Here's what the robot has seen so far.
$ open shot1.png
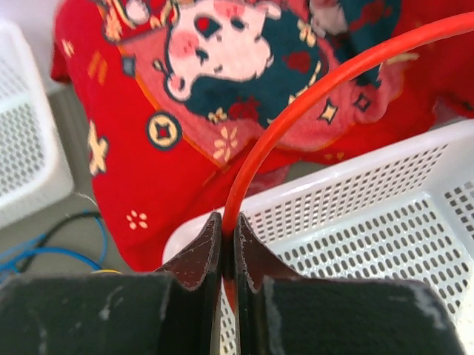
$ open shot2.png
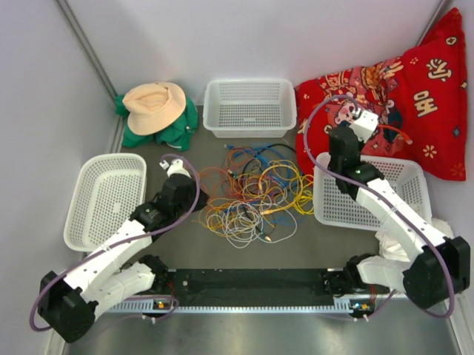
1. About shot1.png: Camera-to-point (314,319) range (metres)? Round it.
0.03 m
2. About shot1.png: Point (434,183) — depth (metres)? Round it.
0.34 m
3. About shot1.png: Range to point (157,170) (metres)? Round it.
0.30 m
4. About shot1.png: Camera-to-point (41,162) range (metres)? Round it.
0.41 m
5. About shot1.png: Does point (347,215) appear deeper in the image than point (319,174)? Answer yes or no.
yes
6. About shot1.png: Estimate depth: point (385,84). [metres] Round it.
0.32 m
